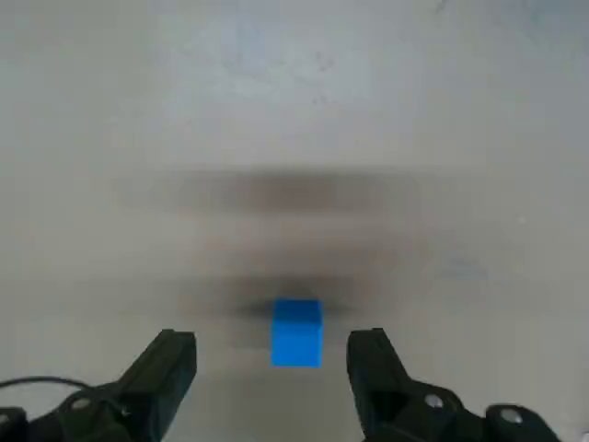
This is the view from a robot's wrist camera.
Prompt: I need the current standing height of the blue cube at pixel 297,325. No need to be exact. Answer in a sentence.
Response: As it sits, the blue cube at pixel 297,325 is 4 cm tall.

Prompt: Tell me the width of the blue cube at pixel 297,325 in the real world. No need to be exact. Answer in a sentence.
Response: Edge to edge, the blue cube at pixel 297,325 spans 3 cm.

